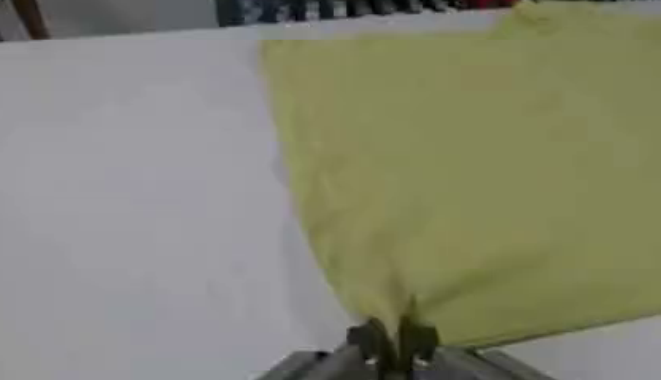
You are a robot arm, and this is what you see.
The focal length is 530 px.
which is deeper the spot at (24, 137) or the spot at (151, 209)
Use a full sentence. Checking the spot at (24, 137) against the spot at (151, 209), the farther from the camera turns out to be the spot at (24, 137).
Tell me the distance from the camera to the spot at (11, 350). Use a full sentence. The distance between the lens and the spot at (11, 350) is 222 millimeters.
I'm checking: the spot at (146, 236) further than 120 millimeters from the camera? yep
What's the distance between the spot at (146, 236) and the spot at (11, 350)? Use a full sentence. As the crow flies, the spot at (146, 236) to the spot at (11, 350) is 79 millimeters.
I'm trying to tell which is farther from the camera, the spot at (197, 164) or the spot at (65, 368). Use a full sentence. Measured from the camera, the farther of the spot at (197, 164) and the spot at (65, 368) is the spot at (197, 164).
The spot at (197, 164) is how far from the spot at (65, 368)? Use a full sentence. In the real scene, the spot at (65, 368) and the spot at (197, 164) are separated by 149 millimeters, point to point.
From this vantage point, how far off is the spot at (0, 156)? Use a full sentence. From where the picture was taken, the spot at (0, 156) is about 348 millimeters away.
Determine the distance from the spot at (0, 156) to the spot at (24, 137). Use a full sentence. The vector from the spot at (0, 156) to the spot at (24, 137) has a length of 23 millimeters.
